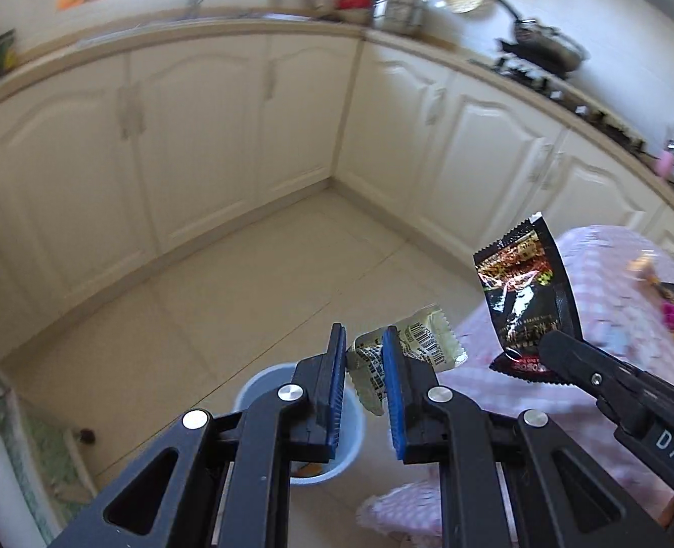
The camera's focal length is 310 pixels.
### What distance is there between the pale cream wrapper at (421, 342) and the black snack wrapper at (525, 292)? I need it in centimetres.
6 centimetres.

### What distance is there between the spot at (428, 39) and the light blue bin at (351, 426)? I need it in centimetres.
168 centimetres.

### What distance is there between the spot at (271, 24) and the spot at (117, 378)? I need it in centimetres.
112 centimetres.

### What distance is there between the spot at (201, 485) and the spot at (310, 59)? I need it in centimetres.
112 centimetres.

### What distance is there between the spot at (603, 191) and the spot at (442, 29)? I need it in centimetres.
115 centimetres.

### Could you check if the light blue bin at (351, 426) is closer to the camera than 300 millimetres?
No.

